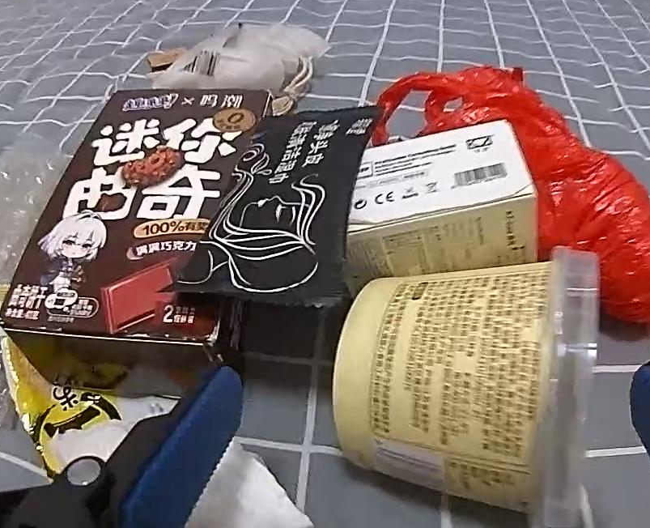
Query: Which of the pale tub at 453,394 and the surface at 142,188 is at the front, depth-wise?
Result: the pale tub at 453,394
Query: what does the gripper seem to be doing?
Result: it looks like it's picking up or sorting a pile of used packaging.
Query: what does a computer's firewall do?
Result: it filters network traffic to block connections that aren't allowed.
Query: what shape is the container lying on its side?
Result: roughly cylindrical
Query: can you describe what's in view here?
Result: a bunch of packaging is piled on a grey tiled surface, including a dark brown box with a cartoon character, a black packet with a line-drawn face, a white and yellowish box and a pale yellow tub on its side. there's a crumpled red plastic bag on the right, and some clear plastic and a yellow wrapper on the left. parts of a blue and black gripper show at the edges.
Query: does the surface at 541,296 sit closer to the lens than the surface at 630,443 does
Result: yes
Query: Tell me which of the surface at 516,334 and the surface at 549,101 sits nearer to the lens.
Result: the surface at 516,334
